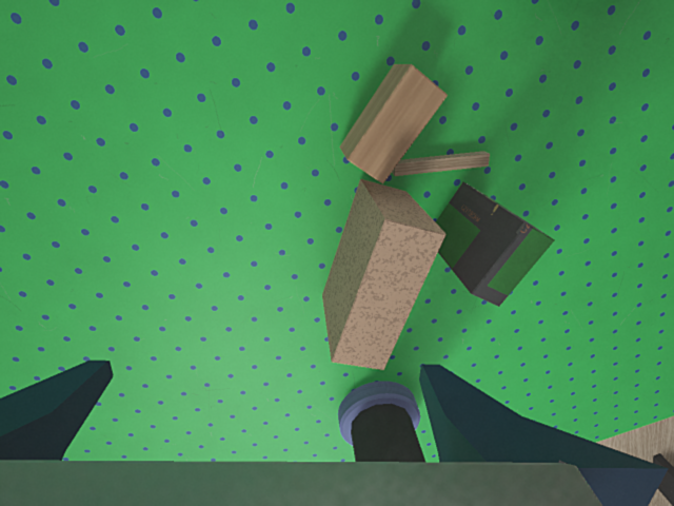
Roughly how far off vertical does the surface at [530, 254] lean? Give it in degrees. 90
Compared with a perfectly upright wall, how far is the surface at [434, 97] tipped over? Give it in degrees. 90
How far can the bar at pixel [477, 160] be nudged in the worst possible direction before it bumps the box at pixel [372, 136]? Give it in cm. 1.1
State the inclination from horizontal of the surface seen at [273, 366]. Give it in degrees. 0
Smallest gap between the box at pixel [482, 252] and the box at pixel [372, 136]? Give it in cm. 7.1
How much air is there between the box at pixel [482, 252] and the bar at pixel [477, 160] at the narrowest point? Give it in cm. 1.3
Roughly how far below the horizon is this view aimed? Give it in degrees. 62
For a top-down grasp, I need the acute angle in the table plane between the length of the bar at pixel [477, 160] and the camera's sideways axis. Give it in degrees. 4
